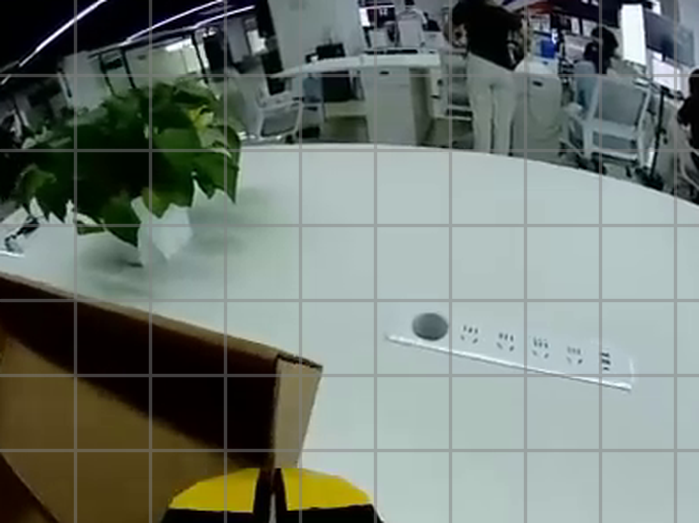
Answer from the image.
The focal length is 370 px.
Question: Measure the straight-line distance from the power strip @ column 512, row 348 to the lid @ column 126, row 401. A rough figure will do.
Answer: 36 centimeters.

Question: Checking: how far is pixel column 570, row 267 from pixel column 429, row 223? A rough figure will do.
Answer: 23 centimeters.

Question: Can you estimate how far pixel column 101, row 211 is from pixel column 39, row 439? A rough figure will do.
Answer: 36 centimeters.

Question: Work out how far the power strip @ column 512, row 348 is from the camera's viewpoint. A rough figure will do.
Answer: 36 centimeters.

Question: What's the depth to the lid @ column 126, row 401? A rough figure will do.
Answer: 17 centimeters.

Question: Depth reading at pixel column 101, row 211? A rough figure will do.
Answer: 44 centimeters.

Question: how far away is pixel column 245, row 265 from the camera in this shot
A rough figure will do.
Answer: 53 centimeters.

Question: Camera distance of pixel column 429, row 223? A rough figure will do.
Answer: 58 centimeters.

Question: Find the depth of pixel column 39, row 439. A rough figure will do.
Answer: 17 centimeters.

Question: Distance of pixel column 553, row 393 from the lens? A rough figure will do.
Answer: 31 centimeters.

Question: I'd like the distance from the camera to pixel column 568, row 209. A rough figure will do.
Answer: 59 centimeters.

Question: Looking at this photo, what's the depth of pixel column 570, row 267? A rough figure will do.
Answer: 46 centimeters.

